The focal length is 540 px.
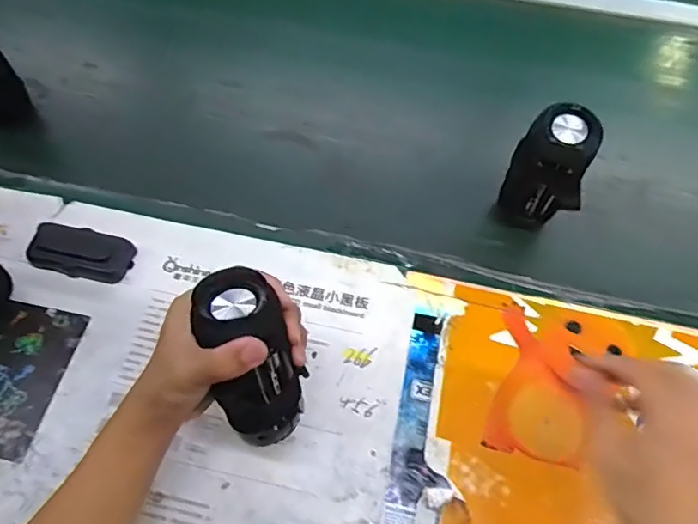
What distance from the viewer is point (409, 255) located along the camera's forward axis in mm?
590

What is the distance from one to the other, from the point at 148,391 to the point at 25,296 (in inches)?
9.53

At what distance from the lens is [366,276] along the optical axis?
1.900 ft

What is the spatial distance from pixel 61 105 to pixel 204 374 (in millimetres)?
527

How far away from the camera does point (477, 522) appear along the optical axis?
1.536 ft

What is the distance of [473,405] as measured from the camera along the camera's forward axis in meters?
0.517

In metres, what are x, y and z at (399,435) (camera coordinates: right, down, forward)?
(0.047, 0.162, 0.503)

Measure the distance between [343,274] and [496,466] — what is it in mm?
238

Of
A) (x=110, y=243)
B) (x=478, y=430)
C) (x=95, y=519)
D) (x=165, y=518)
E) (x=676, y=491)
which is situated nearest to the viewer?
(x=676, y=491)

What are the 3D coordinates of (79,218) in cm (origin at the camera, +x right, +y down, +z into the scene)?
(-30.4, -4.9, 59.4)

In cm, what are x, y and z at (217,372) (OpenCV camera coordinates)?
(-9.1, 7.7, 36.9)

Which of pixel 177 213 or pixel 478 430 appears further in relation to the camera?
pixel 177 213

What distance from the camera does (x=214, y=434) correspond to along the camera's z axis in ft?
1.615

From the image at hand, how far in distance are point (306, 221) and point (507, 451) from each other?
0.372 metres

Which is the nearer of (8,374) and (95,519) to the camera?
(95,519)

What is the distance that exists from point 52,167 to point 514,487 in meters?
0.732

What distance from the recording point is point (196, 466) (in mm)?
480

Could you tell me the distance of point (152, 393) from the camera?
40.3cm

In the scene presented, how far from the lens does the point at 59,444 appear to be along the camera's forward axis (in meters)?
0.488

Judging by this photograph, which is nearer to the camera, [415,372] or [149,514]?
[149,514]

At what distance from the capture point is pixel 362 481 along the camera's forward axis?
48.3cm

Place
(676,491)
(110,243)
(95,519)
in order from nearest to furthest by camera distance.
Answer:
(676,491) → (95,519) → (110,243)

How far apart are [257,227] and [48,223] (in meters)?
0.226
